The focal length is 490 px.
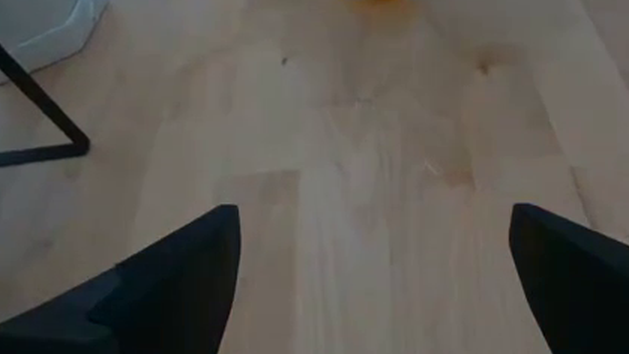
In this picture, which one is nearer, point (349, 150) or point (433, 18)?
point (349, 150)

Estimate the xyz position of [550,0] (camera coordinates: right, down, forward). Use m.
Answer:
(0.159, -0.119, 0.313)

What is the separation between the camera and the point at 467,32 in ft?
1.02

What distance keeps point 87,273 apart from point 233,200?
0.08 metres

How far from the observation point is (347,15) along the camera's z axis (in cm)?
34.4

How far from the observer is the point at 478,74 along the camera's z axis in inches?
11.32

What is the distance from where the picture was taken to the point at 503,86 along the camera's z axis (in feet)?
0.92

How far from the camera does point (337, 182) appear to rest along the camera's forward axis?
0.26 m

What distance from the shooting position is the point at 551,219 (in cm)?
9.4

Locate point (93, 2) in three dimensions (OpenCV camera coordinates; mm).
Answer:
(-180, -143, 394)

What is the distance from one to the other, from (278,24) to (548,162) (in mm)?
211

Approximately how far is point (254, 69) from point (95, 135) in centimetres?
11.3

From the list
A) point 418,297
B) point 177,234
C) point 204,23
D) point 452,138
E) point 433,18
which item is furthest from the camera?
point 204,23

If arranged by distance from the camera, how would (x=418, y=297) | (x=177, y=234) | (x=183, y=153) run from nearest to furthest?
1. (x=177, y=234)
2. (x=418, y=297)
3. (x=183, y=153)

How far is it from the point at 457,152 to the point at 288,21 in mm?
168

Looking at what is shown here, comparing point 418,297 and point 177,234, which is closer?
point 177,234

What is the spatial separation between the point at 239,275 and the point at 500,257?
0.12 meters

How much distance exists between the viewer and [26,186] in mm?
308

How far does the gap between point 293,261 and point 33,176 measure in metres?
0.18

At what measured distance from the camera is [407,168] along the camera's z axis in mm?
259

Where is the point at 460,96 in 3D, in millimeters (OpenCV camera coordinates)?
(86, -47, 281)

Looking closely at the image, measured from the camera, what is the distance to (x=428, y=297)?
0.22 metres
